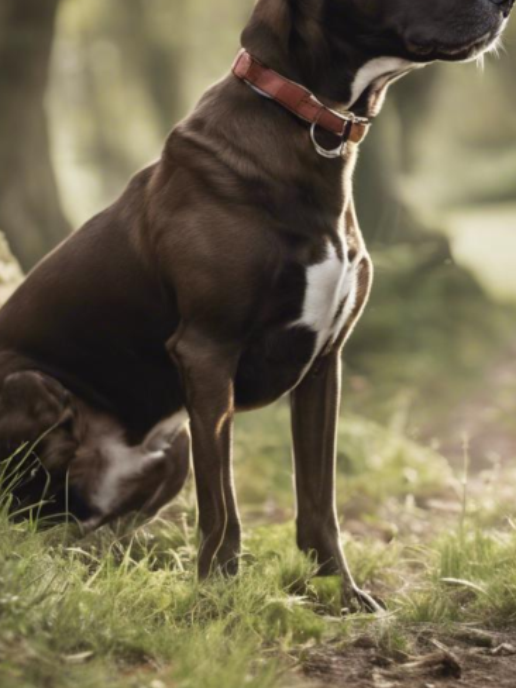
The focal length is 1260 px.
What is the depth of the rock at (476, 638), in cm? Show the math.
Edge pixels: (451, 632), (500, 642)
Actual size ≈ 15.6 cm
Apparent size = √((500 - 451)² + (642 - 632)²) = 50 px
Distance = focal length × actual size / apparent size = 1260 × 15.6 / 50 = 393.1 cm
